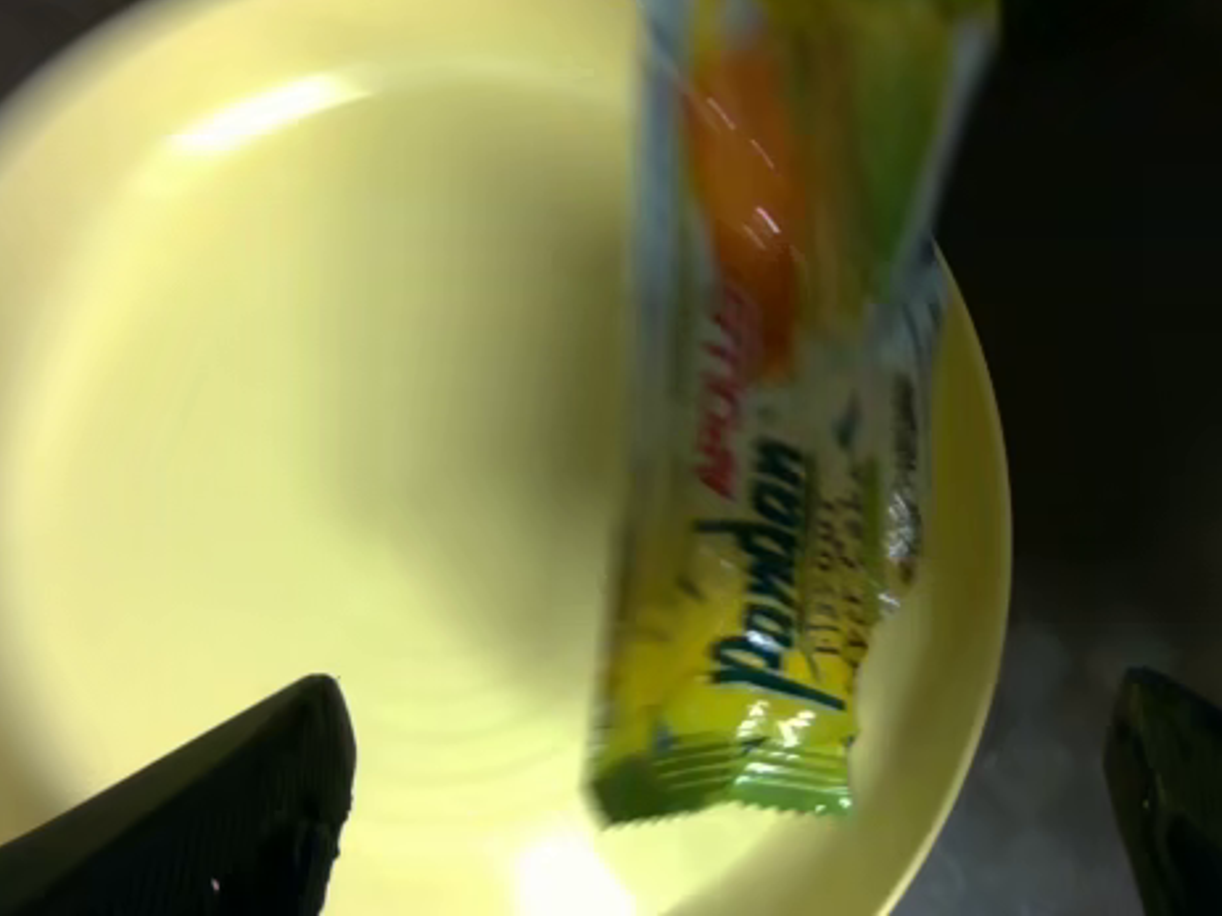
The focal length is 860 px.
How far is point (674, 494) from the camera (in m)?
0.12
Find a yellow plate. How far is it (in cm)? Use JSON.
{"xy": [254, 310], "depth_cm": 15.5}
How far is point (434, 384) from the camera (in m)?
0.15
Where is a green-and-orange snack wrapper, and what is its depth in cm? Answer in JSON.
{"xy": [811, 59], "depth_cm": 11.7}
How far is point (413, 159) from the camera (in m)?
0.15
